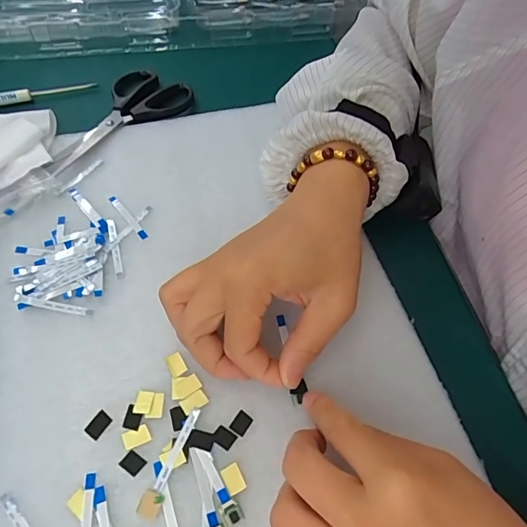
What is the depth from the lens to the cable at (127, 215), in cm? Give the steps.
Opposite edges: (112, 196), (147, 238)
Actual size across the view ≈ 4.2 cm
Size in the image = √((147 - 112)² + (238 - 196)²) = 55 px
Focal length ≈ 430 px
Distance = focal length · actual size / size in the image = 430 · 4.2 / 55 = 32.8 cm
